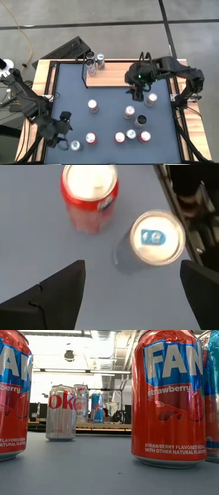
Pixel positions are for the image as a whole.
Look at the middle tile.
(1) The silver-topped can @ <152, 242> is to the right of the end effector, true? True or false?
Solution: true
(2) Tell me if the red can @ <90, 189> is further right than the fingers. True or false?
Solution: false
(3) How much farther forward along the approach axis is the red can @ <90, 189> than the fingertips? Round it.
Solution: 0.09 metres
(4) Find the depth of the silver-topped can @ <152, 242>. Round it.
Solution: 0.17 metres
